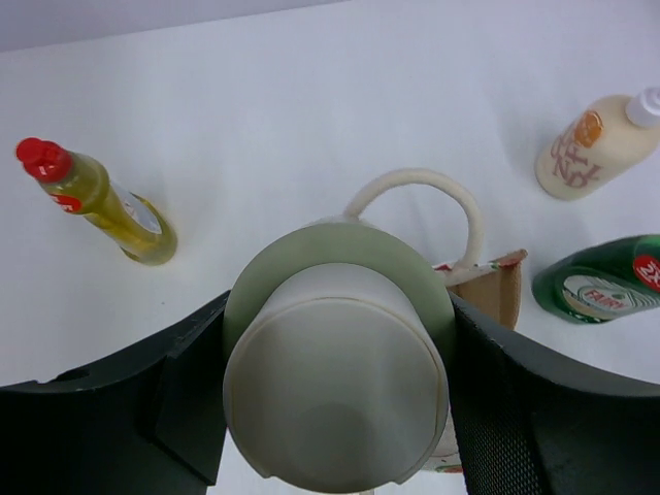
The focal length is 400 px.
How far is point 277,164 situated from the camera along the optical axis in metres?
0.509

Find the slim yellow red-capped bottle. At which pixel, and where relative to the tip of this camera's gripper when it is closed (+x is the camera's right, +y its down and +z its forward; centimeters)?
(103, 201), offset (-19.7, -5.8, 18.8)

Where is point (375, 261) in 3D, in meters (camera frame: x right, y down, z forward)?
(0.011, 0.004, 0.114)

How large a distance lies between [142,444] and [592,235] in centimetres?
55.0

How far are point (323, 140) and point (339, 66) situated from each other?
0.118 meters

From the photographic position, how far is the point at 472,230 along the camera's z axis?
0.283 m

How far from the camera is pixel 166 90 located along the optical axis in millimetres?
535

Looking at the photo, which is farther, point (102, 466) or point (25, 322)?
point (25, 322)

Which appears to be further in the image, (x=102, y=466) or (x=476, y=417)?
(x=476, y=417)

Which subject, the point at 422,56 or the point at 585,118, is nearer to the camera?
the point at 585,118

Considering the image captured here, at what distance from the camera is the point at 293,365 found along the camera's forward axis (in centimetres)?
8.5

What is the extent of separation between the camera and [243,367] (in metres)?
0.086

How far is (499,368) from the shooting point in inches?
3.41

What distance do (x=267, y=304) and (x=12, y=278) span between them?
1.678 ft

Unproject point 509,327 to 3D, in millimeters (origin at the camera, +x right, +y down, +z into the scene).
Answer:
(137, 62, 315)

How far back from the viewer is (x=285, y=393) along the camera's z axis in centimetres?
8.5

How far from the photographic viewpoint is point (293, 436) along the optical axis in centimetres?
8.6

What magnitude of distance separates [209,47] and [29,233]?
13.10 inches
